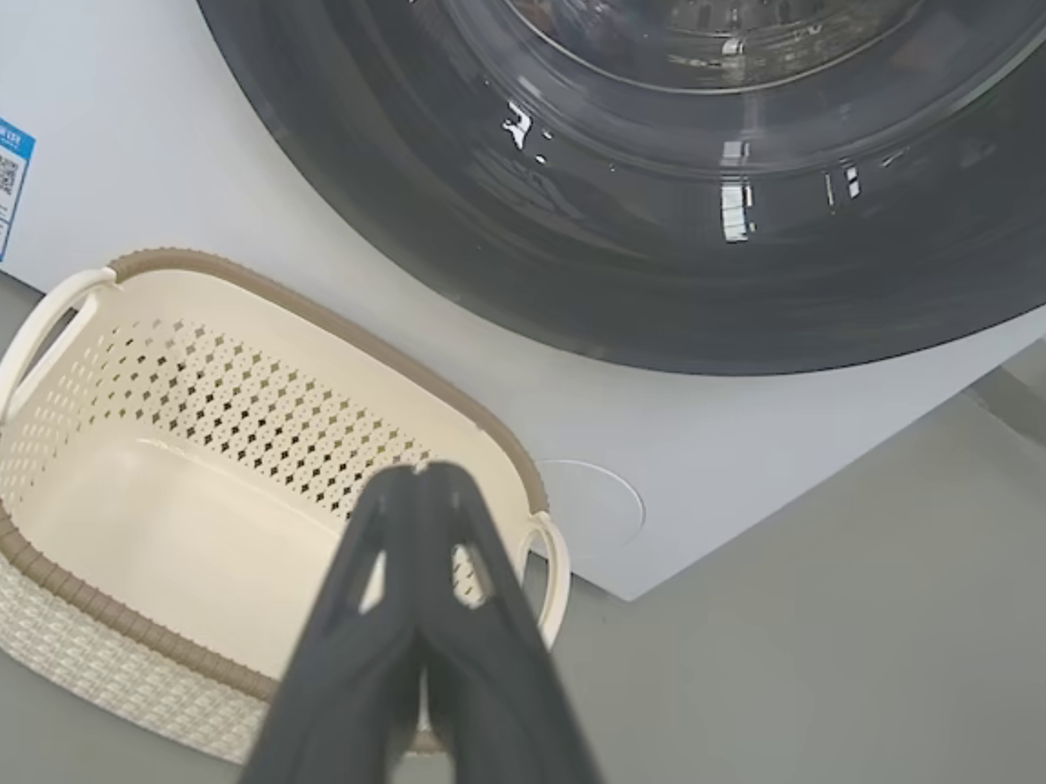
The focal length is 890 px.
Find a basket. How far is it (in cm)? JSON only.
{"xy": [182, 444], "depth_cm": 57.7}
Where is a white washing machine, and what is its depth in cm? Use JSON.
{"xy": [701, 35], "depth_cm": 40.8}
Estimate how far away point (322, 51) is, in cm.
39.7
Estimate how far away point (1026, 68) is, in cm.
36.5
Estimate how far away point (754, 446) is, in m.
0.545
